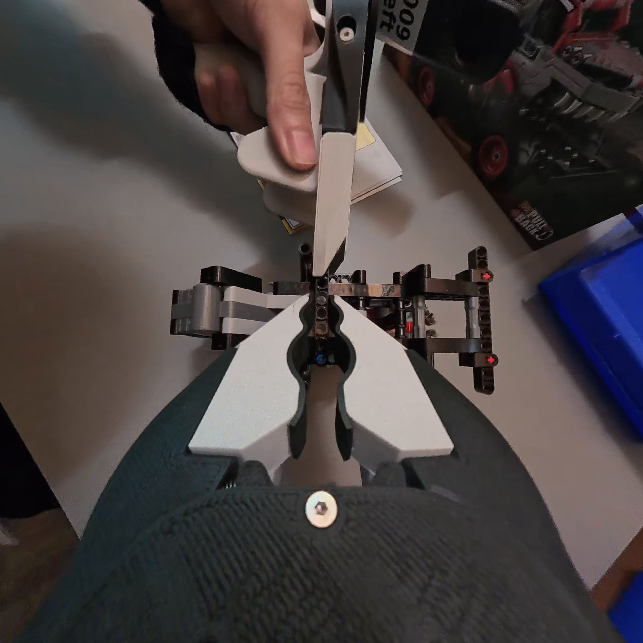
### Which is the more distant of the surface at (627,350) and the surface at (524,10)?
The surface at (627,350).

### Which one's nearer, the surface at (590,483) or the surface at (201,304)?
The surface at (201,304).

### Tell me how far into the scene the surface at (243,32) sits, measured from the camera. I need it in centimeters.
12.6 cm.

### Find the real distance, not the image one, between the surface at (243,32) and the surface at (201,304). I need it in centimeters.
12.9 cm.

